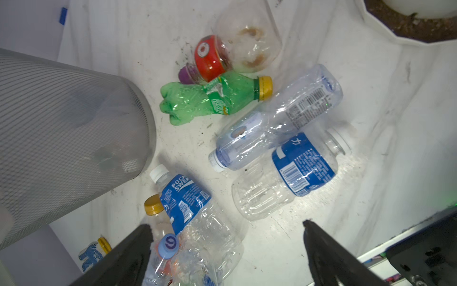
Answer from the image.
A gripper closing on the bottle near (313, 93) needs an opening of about 53 millimeters.
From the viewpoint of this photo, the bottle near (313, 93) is 166 millimeters away.
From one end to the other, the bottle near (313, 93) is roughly 179 millimeters.
